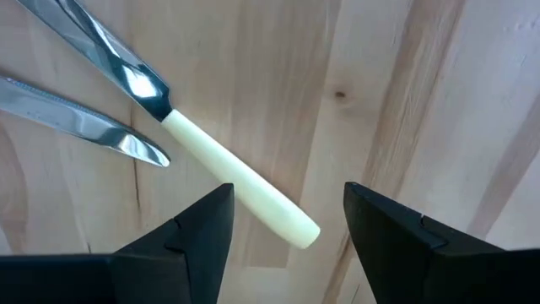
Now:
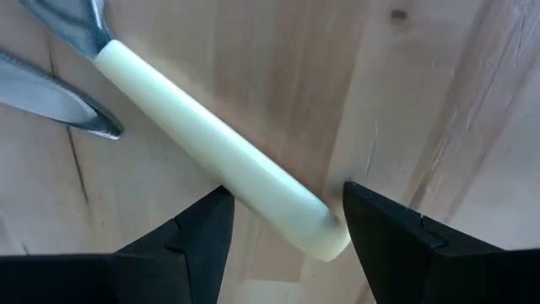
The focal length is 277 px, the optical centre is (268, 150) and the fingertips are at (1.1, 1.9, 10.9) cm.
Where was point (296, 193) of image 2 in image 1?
[280, 199]
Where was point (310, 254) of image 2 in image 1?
[293, 244]
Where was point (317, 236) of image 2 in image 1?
[296, 229]
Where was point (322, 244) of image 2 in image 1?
[300, 236]
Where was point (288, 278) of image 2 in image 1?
[279, 264]
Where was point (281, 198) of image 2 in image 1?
[269, 202]
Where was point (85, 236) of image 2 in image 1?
[134, 234]
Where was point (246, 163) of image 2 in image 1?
[249, 181]
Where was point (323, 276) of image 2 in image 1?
[305, 262]
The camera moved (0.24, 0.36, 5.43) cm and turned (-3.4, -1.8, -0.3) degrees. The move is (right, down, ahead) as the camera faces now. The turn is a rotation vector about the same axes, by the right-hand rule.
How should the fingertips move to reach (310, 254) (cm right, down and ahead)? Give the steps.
In image 1: (293, 244)
Lens distortion: small
With the camera's turn undone = (293, 244) rotated by (3.4, 1.8, 0.3) degrees = (301, 226)
Disparity in y = 226 − 254 = -28 px
Pixels from centre = 226 − 150 = 76 px
Depth = (focal length × move down − pixels from centre × move ahead) / disparity = (277 × 0.36 − 76 × 5.43) / (-28) = (99.72 − 412.68) / (-28) = -312.96 / (-28) = 11.2 cm
Right of the camera = (x − centre x) × depth / focal length = (310 − 268) × 11.2 / 277 = 1.7 cm
Down from the camera = (y − centre y) × depth / focal length = (254 − 150) × 11.2 / 277 = 4.2 cm
From the fingertips = (right, down, depth) − fingertips = (1.7, 4.2, 11.2) − (1.1, 1.9, 10.9) = (0.6, 2.3, 0.3) cm
Between the fingers? no
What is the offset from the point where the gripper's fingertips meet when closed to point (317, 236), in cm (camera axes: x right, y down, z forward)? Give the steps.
In image 1: (296, 229)
Lens distortion: small
With the camera's turn undone = (296, 229) rotated by (3.4, 1.8, 0.3) degrees = (304, 212)
Disparity in y = 212 − 236 = -24 px
Pixels from centre = 212 − 150 = 62 px
Depth = (focal length × move down − pixels from centre × move ahead) / disparity = (277 × 0.36 − 62 × 5.43) / (-24) = (99.72 − 336.66) / (-24) = -236.94 / (-24) = 9.9 cm
Right of the camera = (x − centre x) × depth / focal length = (317 − 268) × 9.9 / 277 = 1.8 cm
Down from the camera = (y − centre y) × depth / focal length = (236 − 150) × 9.9 / 277 = 3.1 cm
From the fingertips = (right, down, depth) − fingertips = (1.8, 3.1, 9.9) − (1.1, 1.9, 10.9) = (0.7, 1.2, -1.0) cm
Between the fingers? yes
